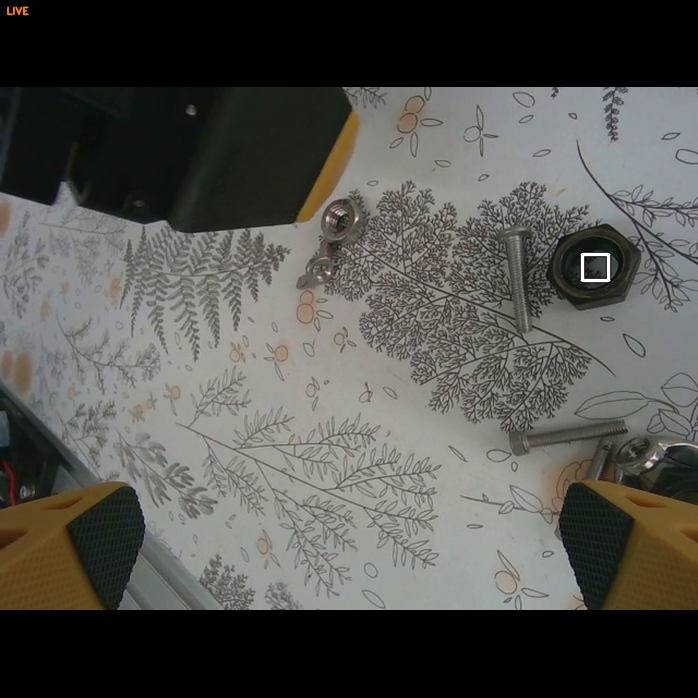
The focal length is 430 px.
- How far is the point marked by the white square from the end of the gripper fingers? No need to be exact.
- about 11 cm
